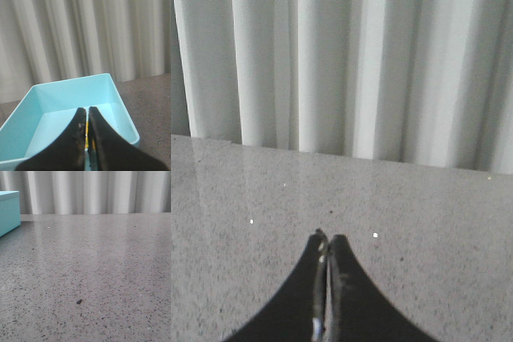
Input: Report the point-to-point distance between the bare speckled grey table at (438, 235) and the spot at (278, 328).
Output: around 38.9 cm
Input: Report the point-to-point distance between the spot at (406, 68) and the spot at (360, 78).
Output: around 8.0 cm
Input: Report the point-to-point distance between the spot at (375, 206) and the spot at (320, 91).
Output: around 25.2 cm
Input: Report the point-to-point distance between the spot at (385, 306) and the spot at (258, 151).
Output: around 62.2 cm
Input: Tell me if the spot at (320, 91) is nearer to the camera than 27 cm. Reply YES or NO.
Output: NO
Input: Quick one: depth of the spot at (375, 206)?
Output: around 48.9 cm
